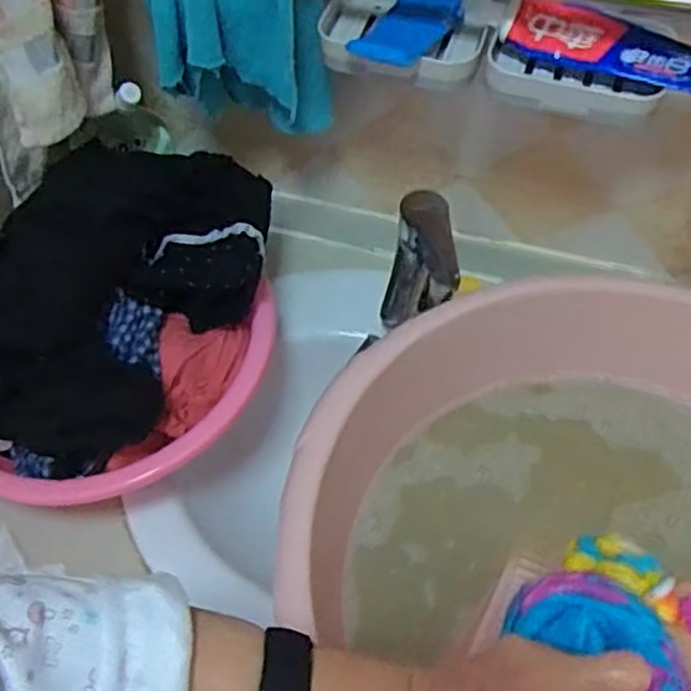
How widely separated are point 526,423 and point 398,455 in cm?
11.4

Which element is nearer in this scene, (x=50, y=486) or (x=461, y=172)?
(x=50, y=486)

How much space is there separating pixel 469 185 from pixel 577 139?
0.11 m

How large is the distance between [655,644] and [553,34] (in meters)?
0.42

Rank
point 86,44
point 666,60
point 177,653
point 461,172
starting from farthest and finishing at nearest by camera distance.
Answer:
point 461,172 > point 86,44 > point 666,60 > point 177,653

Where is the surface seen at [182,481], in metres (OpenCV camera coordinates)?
(-0.161, 0.134, 0.718)

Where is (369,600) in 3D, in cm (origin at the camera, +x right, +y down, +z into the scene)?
(1.7, 19.4, 56.9)

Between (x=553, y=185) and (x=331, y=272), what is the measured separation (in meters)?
0.27

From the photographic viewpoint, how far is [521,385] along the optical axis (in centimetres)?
67.5

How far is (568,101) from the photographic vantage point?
0.56 m

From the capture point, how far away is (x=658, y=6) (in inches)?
22.95

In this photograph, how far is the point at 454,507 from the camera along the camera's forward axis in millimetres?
606

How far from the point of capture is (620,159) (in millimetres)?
723

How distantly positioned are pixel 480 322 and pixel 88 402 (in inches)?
13.16

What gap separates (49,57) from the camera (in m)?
0.55

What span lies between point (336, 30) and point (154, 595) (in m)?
0.48

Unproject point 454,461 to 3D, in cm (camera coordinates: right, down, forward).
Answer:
(8.7, 9.6, 62.7)

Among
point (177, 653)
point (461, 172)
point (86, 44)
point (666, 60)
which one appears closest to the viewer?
point (177, 653)

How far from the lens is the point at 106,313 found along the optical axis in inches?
24.98

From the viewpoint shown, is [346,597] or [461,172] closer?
[346,597]

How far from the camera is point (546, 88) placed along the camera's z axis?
55.8cm

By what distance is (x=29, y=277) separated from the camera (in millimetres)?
615
